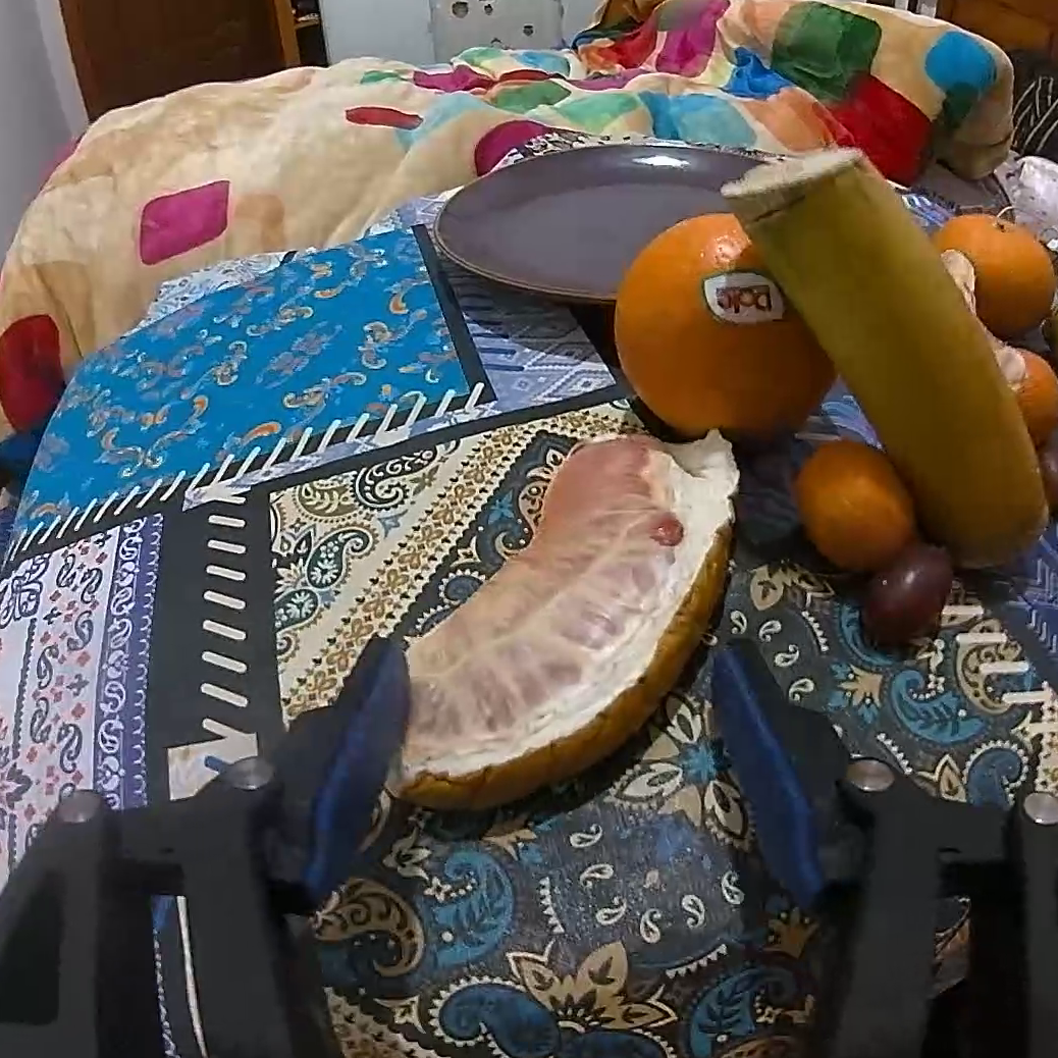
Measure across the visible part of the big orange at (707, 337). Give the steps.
Physical size ≈ 6.1 cm
Edge pixels: (646, 246), (771, 433)
Size in pixels = sqrt((771 - 646)^2 + (433 - 246)^2) = 225 px
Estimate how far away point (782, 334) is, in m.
0.145
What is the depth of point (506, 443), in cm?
19.0
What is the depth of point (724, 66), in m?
0.716
